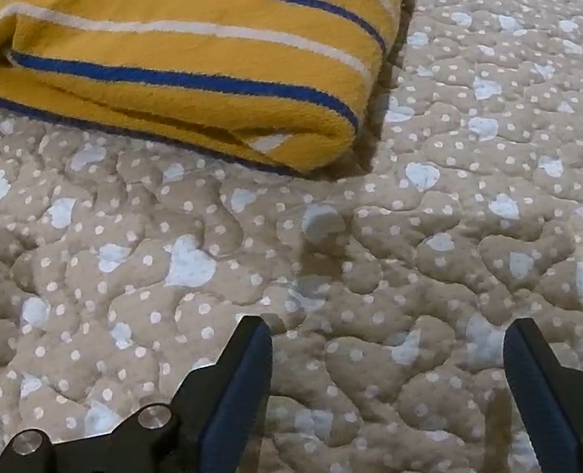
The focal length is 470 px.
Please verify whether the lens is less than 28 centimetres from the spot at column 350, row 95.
Yep.
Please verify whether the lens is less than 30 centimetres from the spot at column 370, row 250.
Yep.
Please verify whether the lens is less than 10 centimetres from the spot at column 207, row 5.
Nope.
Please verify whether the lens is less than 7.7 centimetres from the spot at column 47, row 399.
Nope.
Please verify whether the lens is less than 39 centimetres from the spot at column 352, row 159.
Yep.
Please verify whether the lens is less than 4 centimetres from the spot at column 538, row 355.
Nope.
